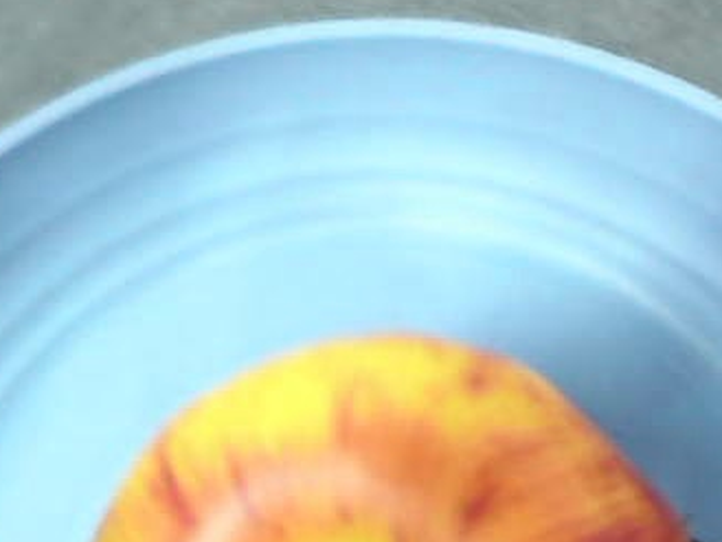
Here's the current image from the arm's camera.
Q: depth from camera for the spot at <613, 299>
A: 0.159 m.
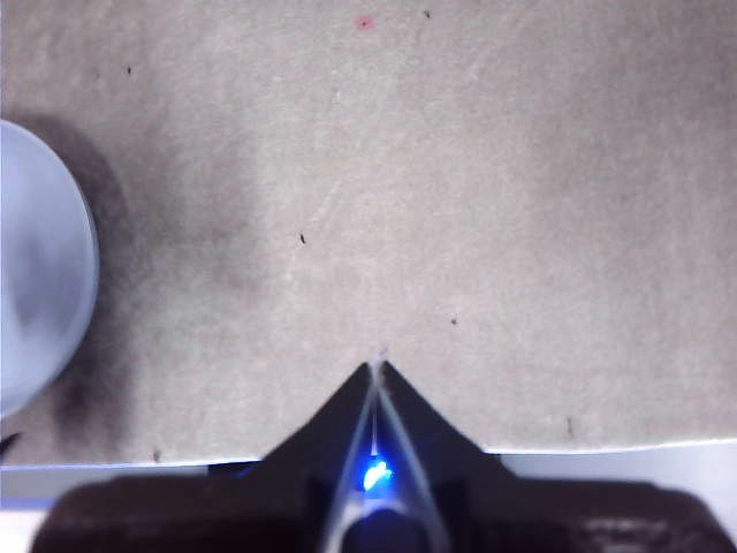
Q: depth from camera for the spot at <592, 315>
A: 0.277 m.
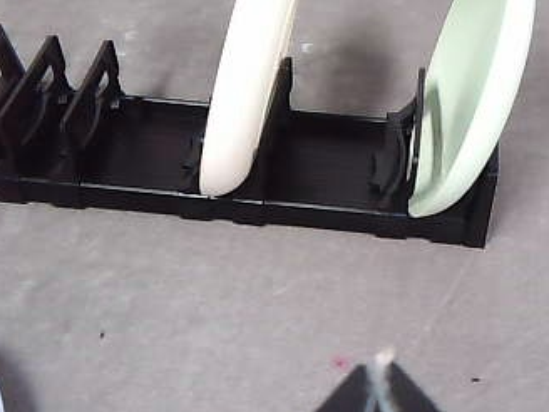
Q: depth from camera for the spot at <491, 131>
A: 0.450 m.
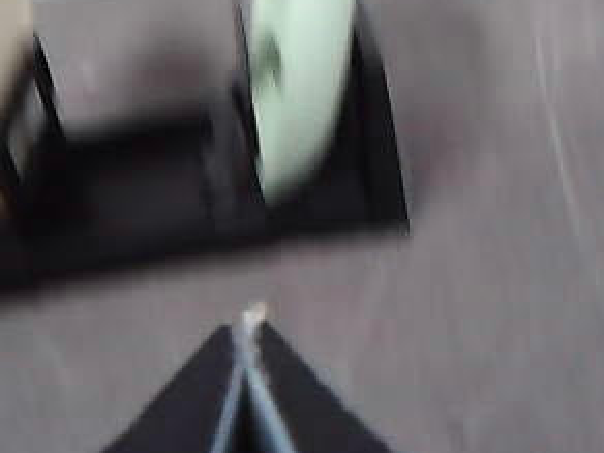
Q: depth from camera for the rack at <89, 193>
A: 0.470 m.
